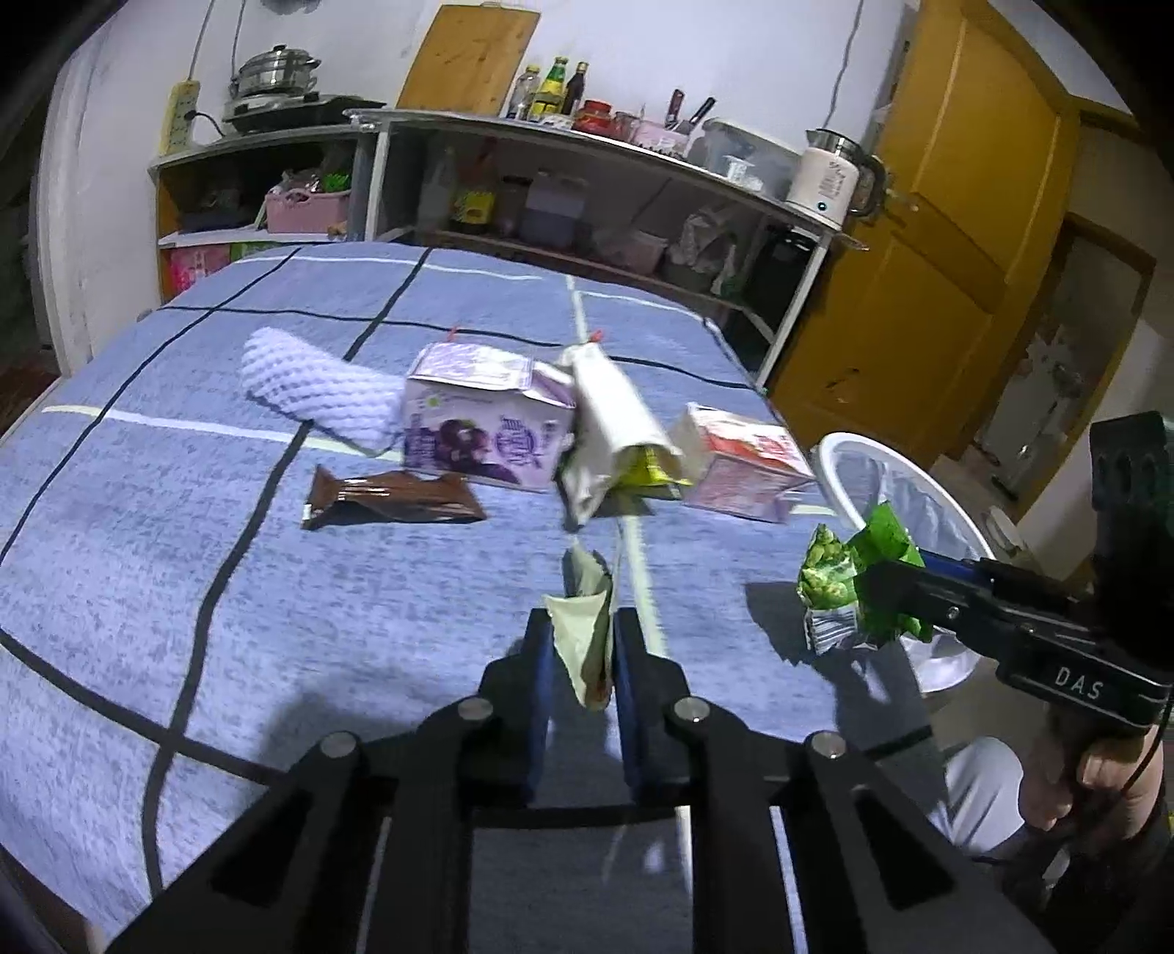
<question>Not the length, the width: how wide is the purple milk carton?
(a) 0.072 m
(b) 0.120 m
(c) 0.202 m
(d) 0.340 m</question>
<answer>(a)</answer>
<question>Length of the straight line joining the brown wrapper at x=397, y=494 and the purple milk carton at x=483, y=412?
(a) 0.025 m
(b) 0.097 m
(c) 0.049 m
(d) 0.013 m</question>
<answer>(c)</answer>
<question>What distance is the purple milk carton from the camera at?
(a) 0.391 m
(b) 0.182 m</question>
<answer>(b)</answer>
